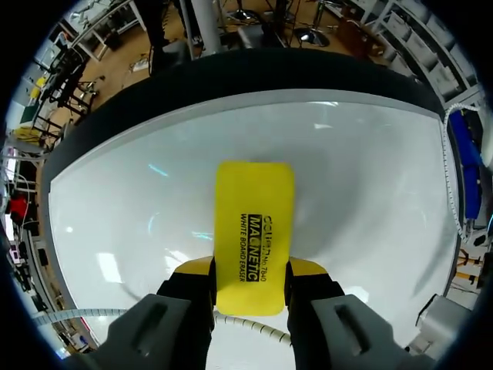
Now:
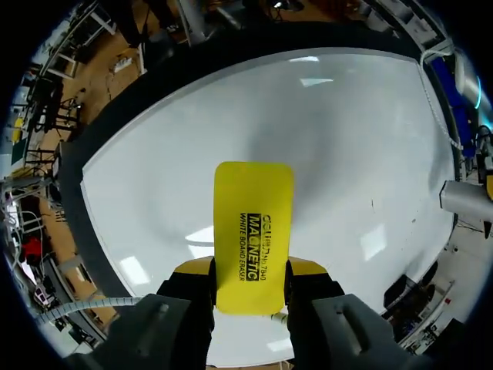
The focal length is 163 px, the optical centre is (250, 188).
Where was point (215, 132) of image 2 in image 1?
[119, 209]
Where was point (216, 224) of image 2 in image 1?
moved
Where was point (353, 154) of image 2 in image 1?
hidden
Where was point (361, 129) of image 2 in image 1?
[318, 243]
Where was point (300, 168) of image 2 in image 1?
hidden
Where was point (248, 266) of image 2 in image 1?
moved
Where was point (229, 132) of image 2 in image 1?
[129, 214]
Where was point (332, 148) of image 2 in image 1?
hidden
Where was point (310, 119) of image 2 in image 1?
hidden
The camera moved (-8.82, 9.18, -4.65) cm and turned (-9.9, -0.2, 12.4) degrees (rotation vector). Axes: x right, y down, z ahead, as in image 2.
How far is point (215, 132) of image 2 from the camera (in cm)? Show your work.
In image 1: (119, 209)
Lens distortion: too large to triangulate
Estimated depth ≈ 17.7 cm
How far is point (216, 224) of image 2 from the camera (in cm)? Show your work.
In image 1: it moved, so can't triangulate
Estimated depth ≈ 8.8 cm
